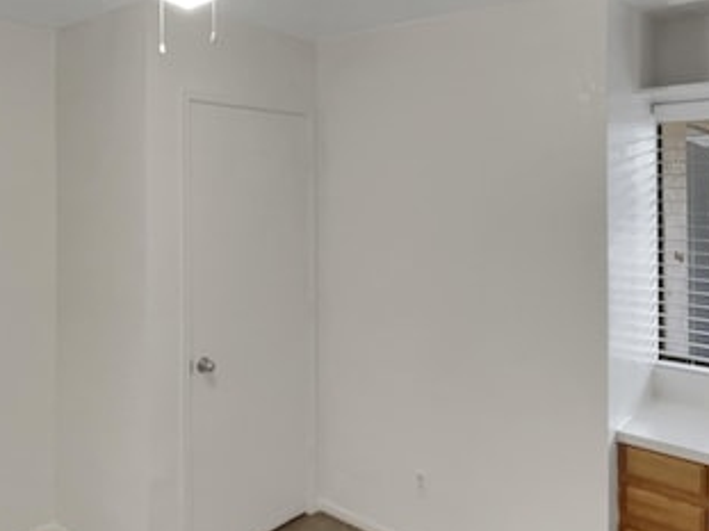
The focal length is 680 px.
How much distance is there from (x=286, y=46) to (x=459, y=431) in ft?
6.65

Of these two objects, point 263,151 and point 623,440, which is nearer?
point 623,440

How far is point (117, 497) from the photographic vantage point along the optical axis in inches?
114

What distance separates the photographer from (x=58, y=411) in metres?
3.25

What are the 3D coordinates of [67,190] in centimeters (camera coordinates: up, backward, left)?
(36, -322, 139)

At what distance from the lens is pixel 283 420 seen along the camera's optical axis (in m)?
3.50

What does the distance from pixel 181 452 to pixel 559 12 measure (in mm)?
2347

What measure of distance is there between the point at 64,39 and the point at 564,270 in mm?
2480

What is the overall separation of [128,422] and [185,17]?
68.4 inches

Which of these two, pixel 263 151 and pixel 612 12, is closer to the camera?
pixel 612 12

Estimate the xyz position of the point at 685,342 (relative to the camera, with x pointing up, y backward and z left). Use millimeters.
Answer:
(-375, -3323, -1482)

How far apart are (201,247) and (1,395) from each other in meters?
1.22

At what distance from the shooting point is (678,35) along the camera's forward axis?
331cm

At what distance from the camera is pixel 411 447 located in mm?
3330

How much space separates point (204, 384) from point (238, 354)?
253 mm

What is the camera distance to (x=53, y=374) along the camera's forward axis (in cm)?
326

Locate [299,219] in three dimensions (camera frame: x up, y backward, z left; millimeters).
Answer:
(223, -3599, 299)

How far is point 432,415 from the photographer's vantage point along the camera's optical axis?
3.26 meters

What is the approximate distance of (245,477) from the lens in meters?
3.26

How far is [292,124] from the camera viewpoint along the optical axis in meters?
3.56
